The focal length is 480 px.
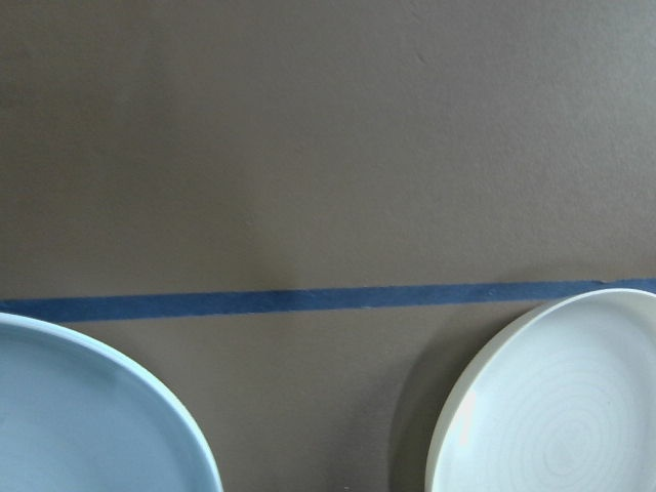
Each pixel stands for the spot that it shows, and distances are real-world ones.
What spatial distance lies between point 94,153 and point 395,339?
0.502 ft

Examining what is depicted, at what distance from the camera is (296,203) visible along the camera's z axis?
0.664ft

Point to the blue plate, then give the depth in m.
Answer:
(93,420), 0.185 m

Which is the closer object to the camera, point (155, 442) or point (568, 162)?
point (155, 442)

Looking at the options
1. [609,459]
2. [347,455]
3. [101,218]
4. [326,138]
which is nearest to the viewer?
[101,218]

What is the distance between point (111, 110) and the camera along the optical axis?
17.5 cm

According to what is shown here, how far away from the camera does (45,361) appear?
17.4 centimetres

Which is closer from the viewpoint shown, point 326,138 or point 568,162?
point 326,138

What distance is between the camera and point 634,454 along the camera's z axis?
29.4 cm

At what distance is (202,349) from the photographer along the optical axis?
203 mm

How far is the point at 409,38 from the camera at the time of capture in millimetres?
213

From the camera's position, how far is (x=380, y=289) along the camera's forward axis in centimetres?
22.8

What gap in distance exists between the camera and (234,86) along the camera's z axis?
0.187 metres

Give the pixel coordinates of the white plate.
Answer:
(559, 411)

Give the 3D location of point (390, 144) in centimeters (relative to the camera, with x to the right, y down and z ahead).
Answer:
(2.8, -5.0, 21.7)

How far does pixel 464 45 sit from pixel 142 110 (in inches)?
5.71

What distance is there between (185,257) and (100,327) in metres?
0.043

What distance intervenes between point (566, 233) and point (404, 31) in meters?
0.136

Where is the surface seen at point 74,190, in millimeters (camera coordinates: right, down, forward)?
(-92, -24, 175)
